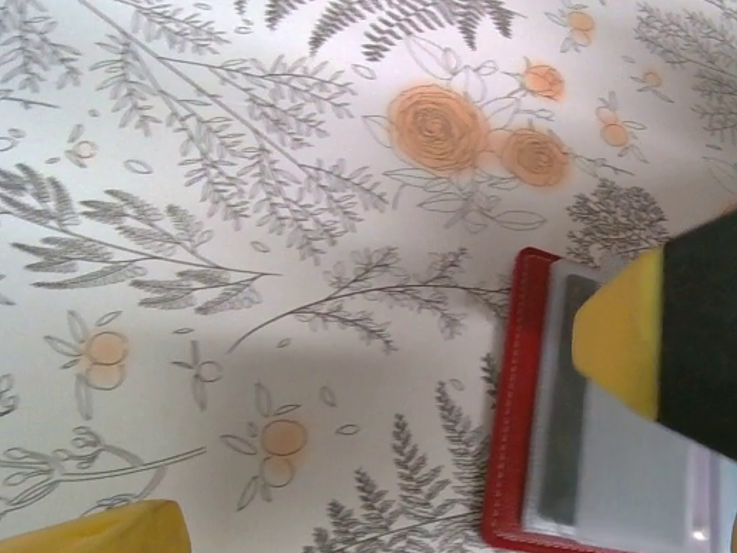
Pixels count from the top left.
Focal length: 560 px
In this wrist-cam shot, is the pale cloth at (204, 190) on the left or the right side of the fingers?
Left.
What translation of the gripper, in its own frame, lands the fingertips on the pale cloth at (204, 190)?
Left by 85 mm / up by 30 mm / forward by 116 mm.
